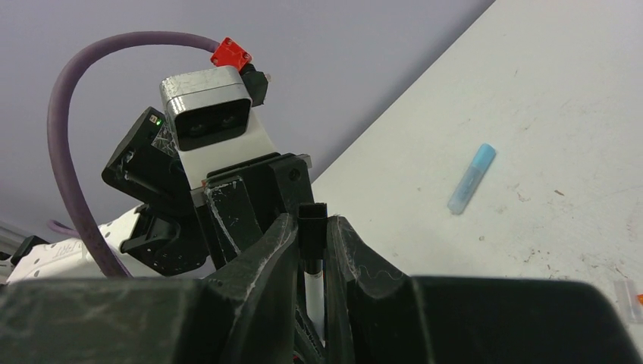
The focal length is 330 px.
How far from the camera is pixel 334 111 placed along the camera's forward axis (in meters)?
0.703

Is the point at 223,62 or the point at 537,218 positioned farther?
the point at 537,218

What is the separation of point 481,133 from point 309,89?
1.073 feet

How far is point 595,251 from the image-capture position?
1.170 ft

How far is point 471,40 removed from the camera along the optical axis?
688 millimetres

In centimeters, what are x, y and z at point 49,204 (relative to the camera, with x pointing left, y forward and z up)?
(46.3, 55.8, -3.9)

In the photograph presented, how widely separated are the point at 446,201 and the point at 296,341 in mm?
399

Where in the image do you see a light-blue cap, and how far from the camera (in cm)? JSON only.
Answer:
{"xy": [482, 158], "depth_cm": 49.1}

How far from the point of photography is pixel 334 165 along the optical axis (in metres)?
0.731

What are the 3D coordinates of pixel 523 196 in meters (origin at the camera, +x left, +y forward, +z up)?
(-0.275, 0.439, -0.019)

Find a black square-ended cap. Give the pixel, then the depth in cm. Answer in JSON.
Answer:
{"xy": [312, 226], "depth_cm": 14.1}

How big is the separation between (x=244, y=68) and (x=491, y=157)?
0.427 metres

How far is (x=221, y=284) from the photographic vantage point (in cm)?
7.1

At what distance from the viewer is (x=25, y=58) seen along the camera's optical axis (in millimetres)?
464

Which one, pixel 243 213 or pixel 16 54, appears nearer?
pixel 243 213

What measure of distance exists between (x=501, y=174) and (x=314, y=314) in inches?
16.26

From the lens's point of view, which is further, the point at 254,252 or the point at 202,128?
the point at 202,128

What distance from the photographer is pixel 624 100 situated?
431 mm

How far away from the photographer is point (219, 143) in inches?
7.95
